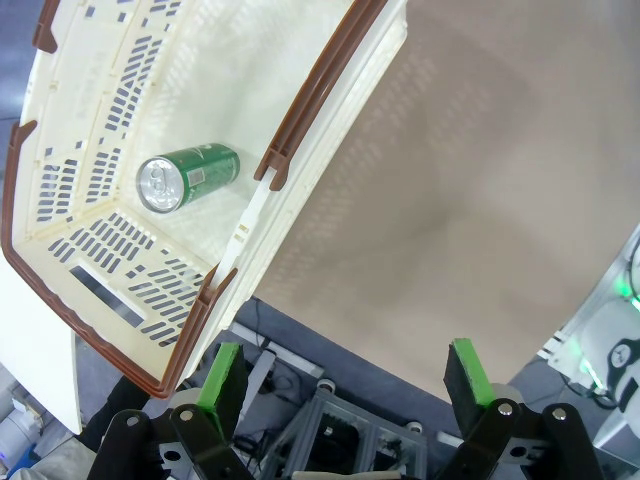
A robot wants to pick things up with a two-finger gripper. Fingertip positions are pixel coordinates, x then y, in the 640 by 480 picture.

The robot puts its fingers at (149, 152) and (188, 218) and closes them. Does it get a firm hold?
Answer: Yes

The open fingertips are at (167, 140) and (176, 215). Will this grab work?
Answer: Yes

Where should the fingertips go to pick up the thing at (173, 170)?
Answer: [[166, 142], [189, 215]]

